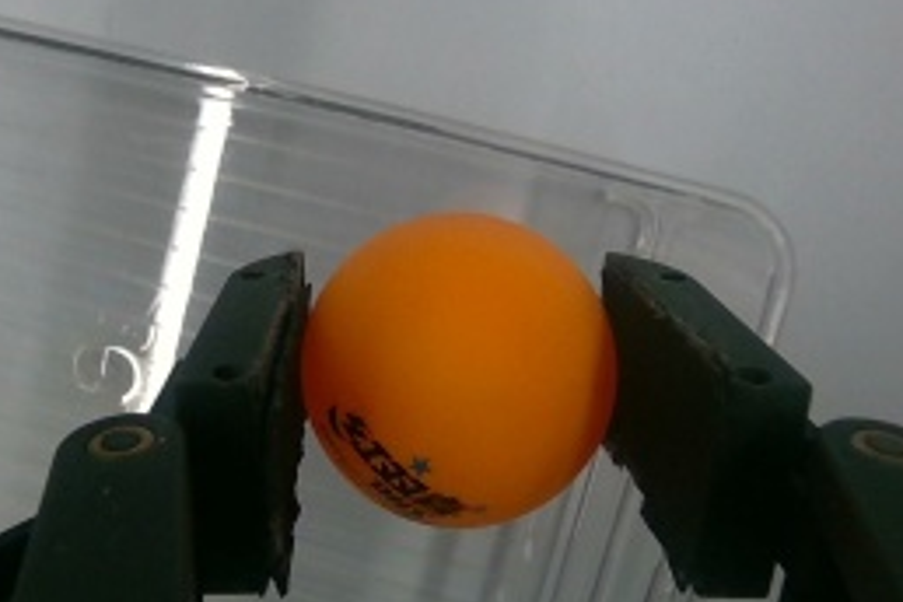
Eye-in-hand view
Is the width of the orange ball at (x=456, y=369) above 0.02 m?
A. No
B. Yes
B
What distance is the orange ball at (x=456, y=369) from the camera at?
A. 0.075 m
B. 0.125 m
A
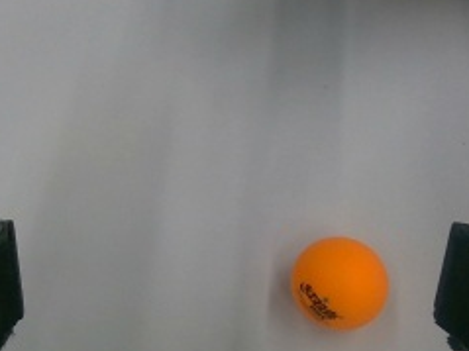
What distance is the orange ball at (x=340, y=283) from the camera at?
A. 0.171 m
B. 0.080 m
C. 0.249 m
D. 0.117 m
A
